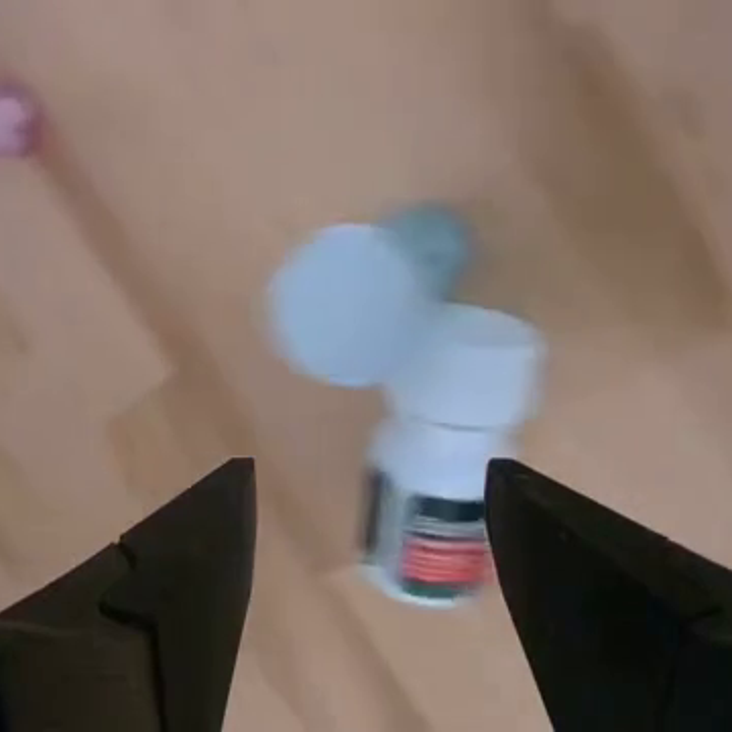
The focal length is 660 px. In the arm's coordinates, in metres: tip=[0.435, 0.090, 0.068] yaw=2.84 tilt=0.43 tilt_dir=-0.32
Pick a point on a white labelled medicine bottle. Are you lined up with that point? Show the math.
White labelled medicine bottle: at (442, 489)
Spot straight below the gripper: (418, 428)
Gap right in the image ≈ 0.007 m
Gap up in the image ≈ -0.012 m
Image right, in the arm's axes = (cos(yaw), sin(yaw)) = (cos(2.84), sin(2.84)) = (-0.955, 0.297)
Image up, in the arm's axes = (-sin(yaw), cos(yaw)) = (-0.297, -0.955)
Move = gap right × image right + gap up × image up = 0.007 × (-0.955, 0.297) + (-0.012) × (-0.297, -0.955) = (-0.003, 0.014) m
New position = tip + move = (0.435, 0.090) + (-0.003, 0.014) = (0.432, 0.104) m
Distance to move = √((-0.003)² + 0.014²) = 0.014 m
Lined up (within 0.02 m)? 0.014 < 0.02, so yes
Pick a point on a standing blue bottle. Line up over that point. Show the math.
Standing blue bottle: at (352, 306)
Spot straight below the gripper: (418, 428)
Gap right in the image ≈ -0.006 m
Gap up in the image ≈ 0.027 m
Image right, in the arm's axes = (cos(yaw), sin(yaw)) = (cos(2.84), sin(2.84)) = (-0.955, 0.297)
Image up, in the arm's axes = (-sin(yaw), cos(yaw)) = (-0.297, -0.955)
Move = gap right × image right + gap up × image up = -0.006 × (-0.955, 0.297) + 0.027 × (-0.297, -0.955) = (-0.002, -0.028) m
New position = tip + move = (0.435, 0.090) + (-0.002, -0.028) = (0.433, 0.062) m
Distance to move = √((-0.002)² + (-0.028)²) = 0.028 m
Lined up already (within 0.02 m)? 0.028 ≥ 0.02, so no
